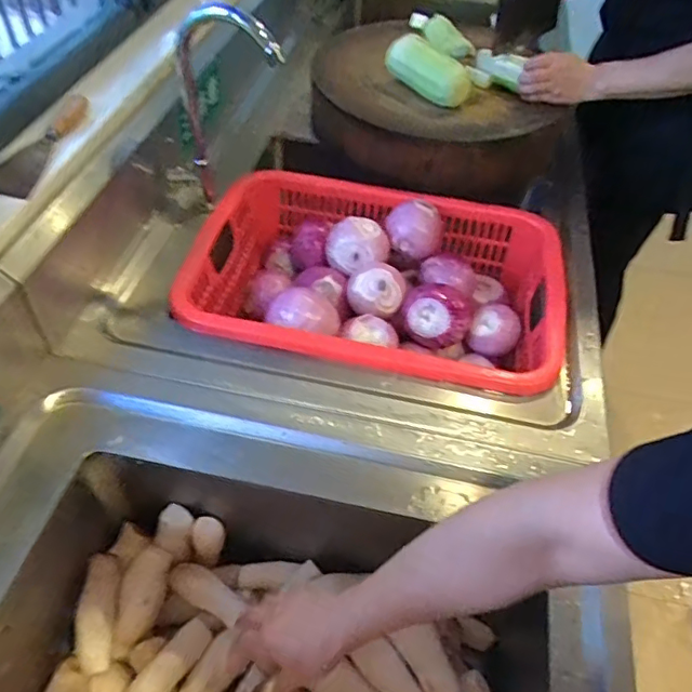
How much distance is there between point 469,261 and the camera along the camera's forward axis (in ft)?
3.305

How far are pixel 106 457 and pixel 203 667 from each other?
261 mm

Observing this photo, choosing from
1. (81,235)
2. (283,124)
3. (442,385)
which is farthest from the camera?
(283,124)

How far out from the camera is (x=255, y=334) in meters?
0.761

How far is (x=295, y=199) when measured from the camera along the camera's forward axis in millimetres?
981

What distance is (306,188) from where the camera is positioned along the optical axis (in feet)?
3.200

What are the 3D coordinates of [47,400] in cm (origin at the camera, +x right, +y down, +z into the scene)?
(-32.8, 6.0, 65.9)

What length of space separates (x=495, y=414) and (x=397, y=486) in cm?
15.4

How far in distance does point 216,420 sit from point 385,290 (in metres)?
0.310

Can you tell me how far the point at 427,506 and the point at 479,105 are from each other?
2.256ft

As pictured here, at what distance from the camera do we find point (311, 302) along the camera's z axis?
31.36 inches

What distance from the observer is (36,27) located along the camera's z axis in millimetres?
948

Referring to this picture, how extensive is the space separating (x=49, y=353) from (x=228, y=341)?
208 mm

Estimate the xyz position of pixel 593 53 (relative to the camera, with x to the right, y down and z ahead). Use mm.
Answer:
(520, -615, 1264)

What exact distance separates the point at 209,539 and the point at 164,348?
0.239m

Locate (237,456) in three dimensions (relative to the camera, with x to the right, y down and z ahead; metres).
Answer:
(-0.117, 0.119, 0.645)

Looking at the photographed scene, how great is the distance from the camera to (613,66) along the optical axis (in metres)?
1.002

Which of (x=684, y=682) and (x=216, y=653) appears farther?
(x=684, y=682)

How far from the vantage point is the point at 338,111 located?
38.43 inches

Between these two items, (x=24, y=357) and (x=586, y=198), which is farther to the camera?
(x=586, y=198)

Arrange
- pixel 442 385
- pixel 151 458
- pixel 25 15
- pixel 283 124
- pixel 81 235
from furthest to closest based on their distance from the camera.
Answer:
pixel 283 124
pixel 25 15
pixel 81 235
pixel 442 385
pixel 151 458

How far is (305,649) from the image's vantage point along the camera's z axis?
54.8 centimetres
